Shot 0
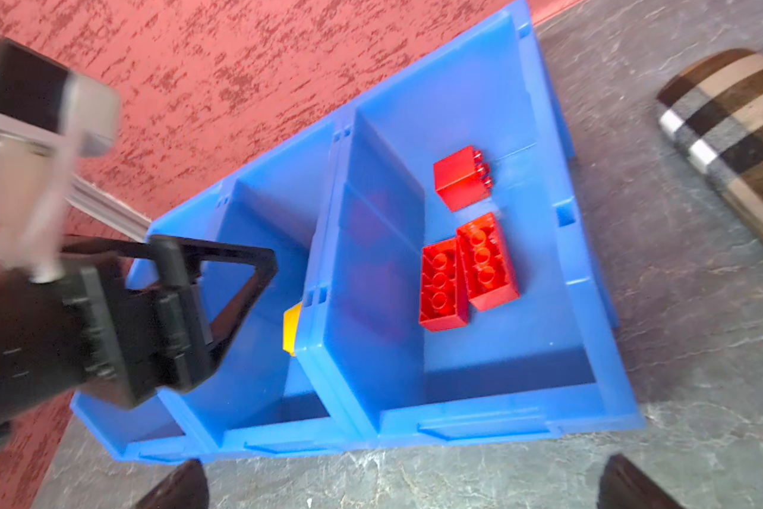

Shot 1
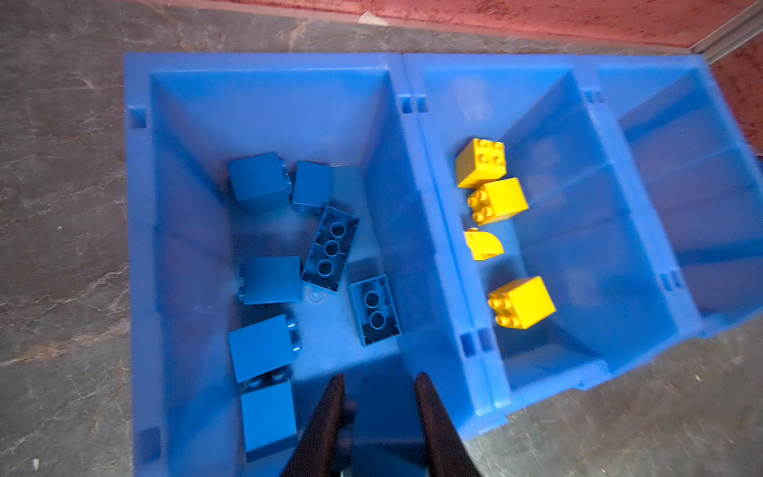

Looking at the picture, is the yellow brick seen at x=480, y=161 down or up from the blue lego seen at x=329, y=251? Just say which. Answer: up
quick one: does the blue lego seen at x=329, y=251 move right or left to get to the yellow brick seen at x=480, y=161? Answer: right
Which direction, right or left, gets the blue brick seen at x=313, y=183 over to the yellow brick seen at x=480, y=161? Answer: right
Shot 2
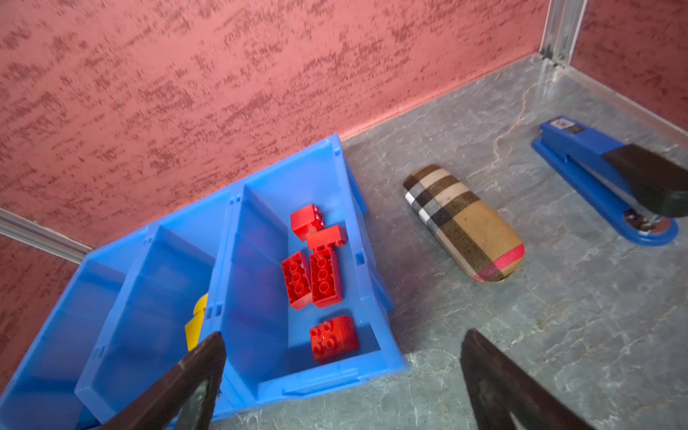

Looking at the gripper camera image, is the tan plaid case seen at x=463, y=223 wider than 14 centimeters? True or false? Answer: false
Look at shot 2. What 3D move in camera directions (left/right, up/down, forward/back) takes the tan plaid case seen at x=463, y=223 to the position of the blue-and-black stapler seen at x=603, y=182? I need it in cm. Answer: right 13.2 centimeters / up 4.0 centimeters / back 1.8 centimeters
